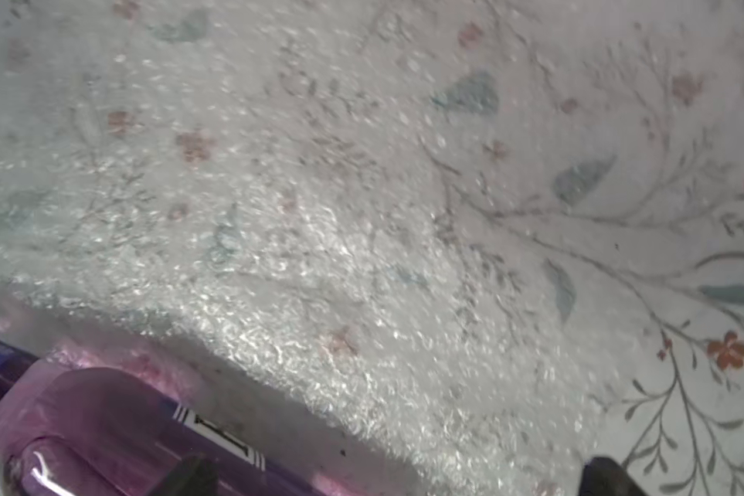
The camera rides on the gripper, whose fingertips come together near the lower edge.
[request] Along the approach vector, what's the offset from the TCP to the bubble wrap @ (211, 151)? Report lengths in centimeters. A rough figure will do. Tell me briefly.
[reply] 15 centimetres ahead.
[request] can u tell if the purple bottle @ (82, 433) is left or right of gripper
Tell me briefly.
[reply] Should be left.
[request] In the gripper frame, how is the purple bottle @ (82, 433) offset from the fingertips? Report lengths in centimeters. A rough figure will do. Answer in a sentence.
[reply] Shift 11 centimetres left, 6 centimetres down and 6 centimetres forward.
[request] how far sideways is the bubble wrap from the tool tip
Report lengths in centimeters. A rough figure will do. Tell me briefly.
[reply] Roughly 9 centimetres left.
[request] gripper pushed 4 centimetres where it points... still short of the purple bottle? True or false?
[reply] True.
